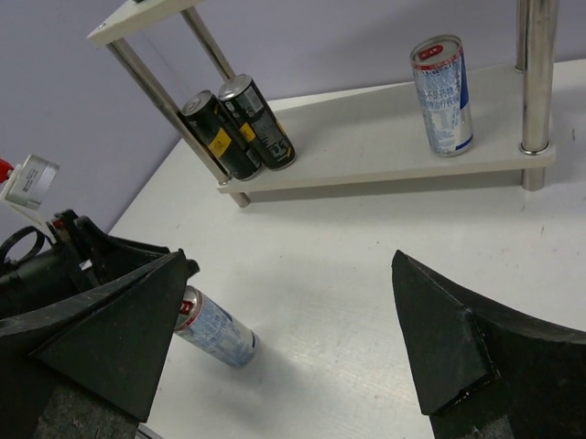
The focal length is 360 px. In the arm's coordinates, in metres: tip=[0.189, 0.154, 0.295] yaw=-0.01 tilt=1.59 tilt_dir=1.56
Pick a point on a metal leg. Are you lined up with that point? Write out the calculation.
Metal leg: pixel (537, 81)
Spot straight below the gripper: (425, 413)
Gap right in the picture ≈ 0.186 m
Gap up in the picture ≈ 0.239 m
Picture right, in the arm's axes = (cos(yaw), sin(yaw)) = (cos(-0.01), sin(-0.01)) = (1.000, -0.010)
Picture up, in the arm's axes = (-sin(yaw), cos(yaw)) = (0.010, 1.000)
Move = gap right × picture right + gap up × picture up = 0.186 × (1.000, -0.010) + 0.239 × (0.010, 1.000) = (0.188, 0.237) m
New position = tip + move = (0.189, 0.154) + (0.188, 0.237) = (0.377, 0.391) m
Length of the move = √(0.188² + 0.237²) = 0.303 m
Lined up (within 0.02 m)? 0.303 ≥ 0.02, so no
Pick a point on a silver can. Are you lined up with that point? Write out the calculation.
Silver can: pixel (438, 64)
Spot straight below the gripper: (425, 413)
Gap right in the picture ≈ 0.106 m
Gap up in the picture ≈ 0.271 m
Picture right, in the arm's axes = (cos(yaw), sin(yaw)) = (cos(-0.01), sin(-0.01)) = (1.000, -0.010)
Picture up, in the arm's axes = (-sin(yaw), cos(yaw)) = (0.010, 1.000)
Move = gap right × picture right + gap up × picture up = 0.106 × (1.000, -0.010) + 0.271 × (0.010, 1.000) = (0.109, 0.270) m
New position = tip + move = (0.189, 0.154) + (0.109, 0.270) = (0.298, 0.424) m
Length of the move = √(0.109² + 0.270²) = 0.291 m
Lined up (within 0.02 m)? 0.291 ≥ 0.02, so no
